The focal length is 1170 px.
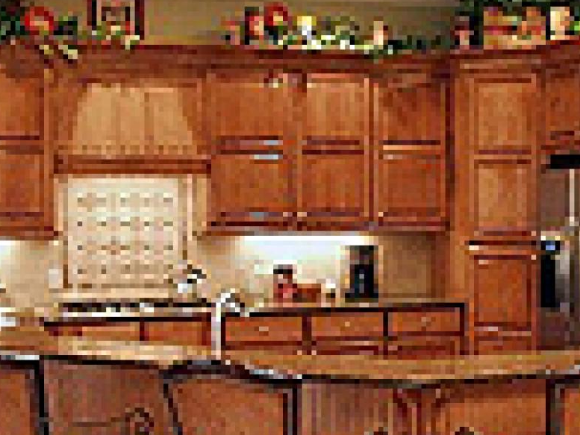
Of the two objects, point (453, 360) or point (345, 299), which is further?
point (345, 299)

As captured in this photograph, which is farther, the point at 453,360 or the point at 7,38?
the point at 7,38

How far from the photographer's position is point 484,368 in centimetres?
392

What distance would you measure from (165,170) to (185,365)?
427cm

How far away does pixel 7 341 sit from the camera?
15.4 feet

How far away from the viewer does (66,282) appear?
7.83 meters

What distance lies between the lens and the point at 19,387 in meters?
3.81

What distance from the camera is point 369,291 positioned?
8.18 meters

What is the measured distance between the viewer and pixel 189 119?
7.78 meters

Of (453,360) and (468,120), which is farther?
(468,120)

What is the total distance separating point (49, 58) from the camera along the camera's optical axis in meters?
7.56

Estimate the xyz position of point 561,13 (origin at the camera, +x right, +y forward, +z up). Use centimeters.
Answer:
(176, 753, 132)

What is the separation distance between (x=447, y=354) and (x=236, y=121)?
2.11m

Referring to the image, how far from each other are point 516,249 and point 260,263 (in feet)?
5.78

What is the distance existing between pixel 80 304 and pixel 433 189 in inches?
98.6

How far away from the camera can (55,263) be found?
25.6ft

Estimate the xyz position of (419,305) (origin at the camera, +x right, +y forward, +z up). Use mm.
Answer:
(865, 7788, -587)

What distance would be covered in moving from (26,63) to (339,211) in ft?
7.38

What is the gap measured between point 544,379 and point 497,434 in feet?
0.81

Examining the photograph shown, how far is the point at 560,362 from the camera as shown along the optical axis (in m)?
4.04

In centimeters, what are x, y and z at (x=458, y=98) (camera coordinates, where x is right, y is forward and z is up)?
(115, 797, 81)
